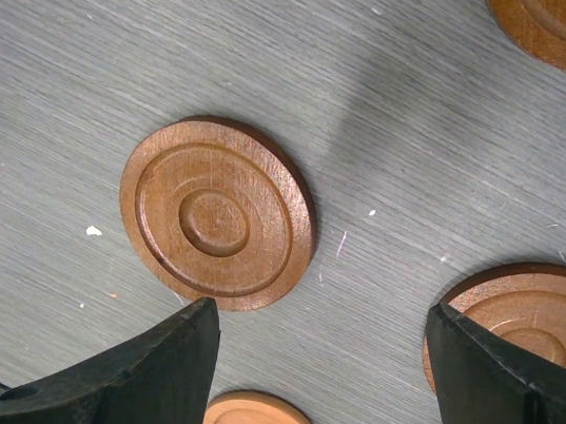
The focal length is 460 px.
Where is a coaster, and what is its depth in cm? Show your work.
Position in the image: (216, 206)
Opposite edges: (144, 139), (292, 287)
Apparent size = sqrt((292 - 144)^2 + (287 - 139)^2) = 209 px
Physical size: about 10.7 cm
Depth = focal length * physical size / apparent size = 460 * 10.7 / 209 = 23.6 cm
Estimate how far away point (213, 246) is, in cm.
25.5
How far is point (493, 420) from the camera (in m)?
0.090
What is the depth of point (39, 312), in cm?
32.0
